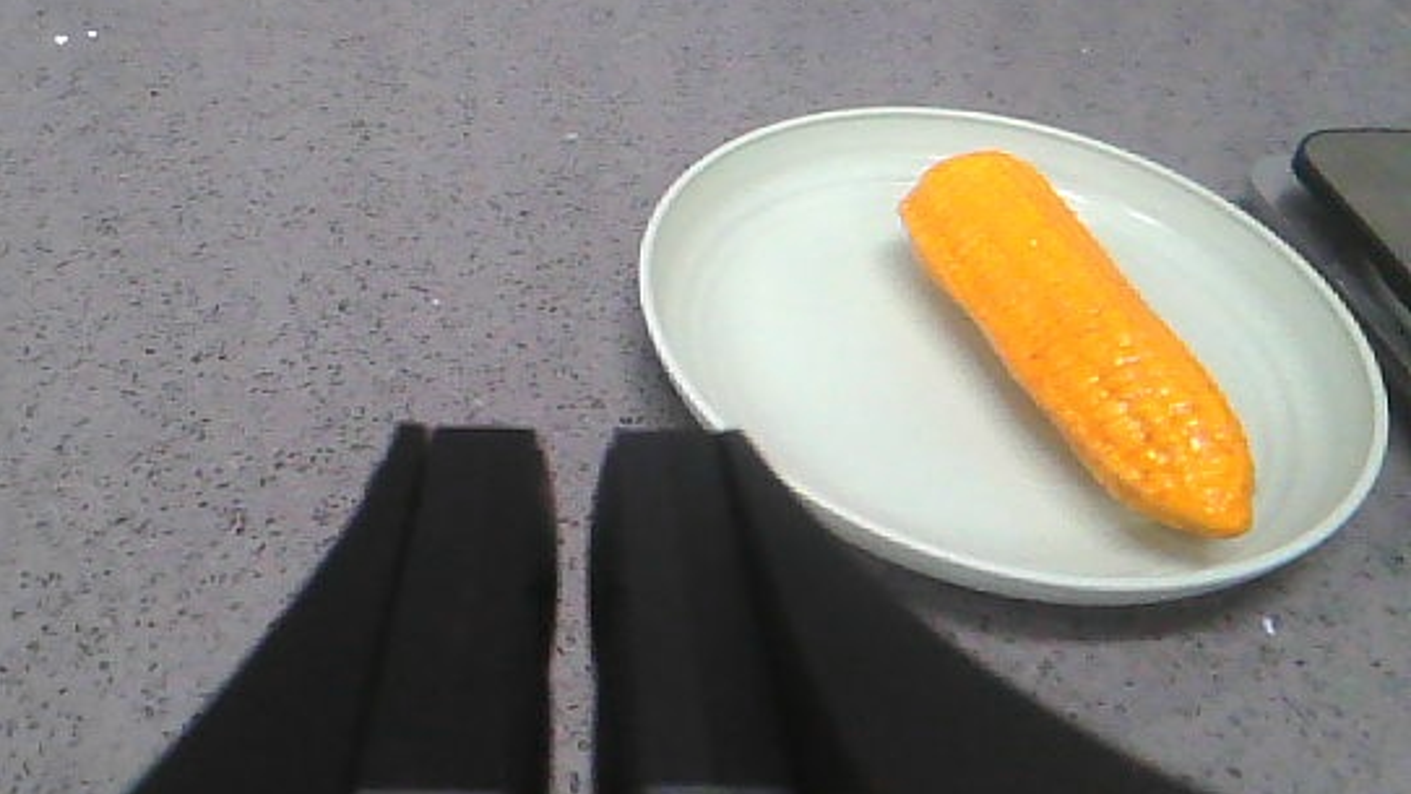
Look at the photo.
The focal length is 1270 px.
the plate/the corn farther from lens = plate
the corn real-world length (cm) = 13.0
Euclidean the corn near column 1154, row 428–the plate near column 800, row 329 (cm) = 10.4
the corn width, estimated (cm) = 3.8
